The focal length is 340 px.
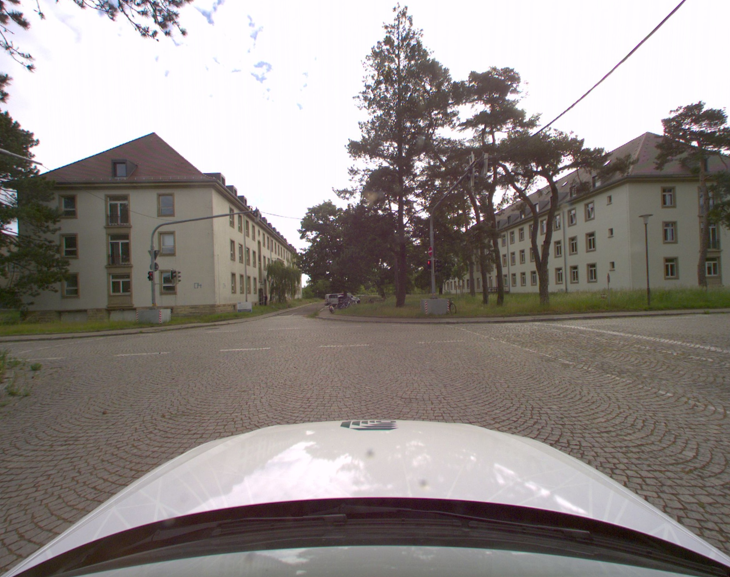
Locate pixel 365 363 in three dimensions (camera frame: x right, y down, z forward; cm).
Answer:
(1, 166, 759)

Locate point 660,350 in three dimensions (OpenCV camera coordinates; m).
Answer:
(7.09, 1.47, 8.17)

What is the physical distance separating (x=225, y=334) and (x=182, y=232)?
67.1 ft

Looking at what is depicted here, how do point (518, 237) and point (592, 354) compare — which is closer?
point (592, 354)

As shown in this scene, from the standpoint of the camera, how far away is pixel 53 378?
7.15 m

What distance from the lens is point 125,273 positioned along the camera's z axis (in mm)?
30186

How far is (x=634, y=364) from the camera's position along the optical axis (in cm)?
690

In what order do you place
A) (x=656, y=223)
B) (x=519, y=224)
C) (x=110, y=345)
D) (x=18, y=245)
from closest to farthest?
1. (x=110, y=345)
2. (x=18, y=245)
3. (x=656, y=223)
4. (x=519, y=224)

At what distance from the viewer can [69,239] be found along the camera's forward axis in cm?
3302

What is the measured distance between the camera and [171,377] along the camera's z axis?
6.79 metres

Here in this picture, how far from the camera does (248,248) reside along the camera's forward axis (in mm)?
42022

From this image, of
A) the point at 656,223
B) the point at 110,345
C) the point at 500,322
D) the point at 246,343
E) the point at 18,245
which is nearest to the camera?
the point at 246,343

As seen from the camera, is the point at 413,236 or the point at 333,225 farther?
the point at 333,225

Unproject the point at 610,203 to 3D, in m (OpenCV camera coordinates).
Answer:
(25.91, -8.82, 35.99)

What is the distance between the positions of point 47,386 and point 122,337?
33.5 ft

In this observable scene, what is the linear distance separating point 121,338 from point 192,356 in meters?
8.13

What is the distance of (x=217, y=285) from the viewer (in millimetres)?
31220

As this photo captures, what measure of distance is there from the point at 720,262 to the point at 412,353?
4288 cm

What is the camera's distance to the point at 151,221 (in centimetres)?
3037

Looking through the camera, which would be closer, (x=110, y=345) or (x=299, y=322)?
(x=110, y=345)

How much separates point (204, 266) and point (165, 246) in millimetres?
3850

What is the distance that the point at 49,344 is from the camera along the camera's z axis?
1328cm

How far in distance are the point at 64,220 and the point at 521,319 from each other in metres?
37.5
